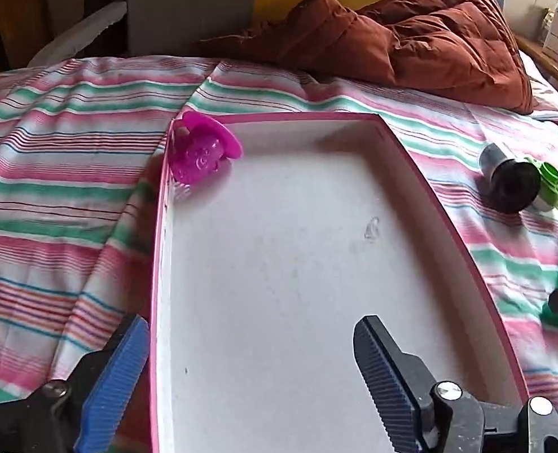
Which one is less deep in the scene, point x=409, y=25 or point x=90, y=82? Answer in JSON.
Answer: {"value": "point x=90, y=82"}
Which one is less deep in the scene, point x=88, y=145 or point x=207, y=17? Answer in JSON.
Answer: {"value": "point x=88, y=145"}
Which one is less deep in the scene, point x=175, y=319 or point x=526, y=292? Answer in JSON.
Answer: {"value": "point x=175, y=319"}
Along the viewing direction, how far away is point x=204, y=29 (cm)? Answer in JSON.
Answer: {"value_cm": 84}
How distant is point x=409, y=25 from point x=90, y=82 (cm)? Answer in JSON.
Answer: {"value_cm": 50}
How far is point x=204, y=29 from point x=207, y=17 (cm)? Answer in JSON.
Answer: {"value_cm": 4}
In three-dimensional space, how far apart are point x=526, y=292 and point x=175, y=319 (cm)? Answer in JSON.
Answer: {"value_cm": 26}
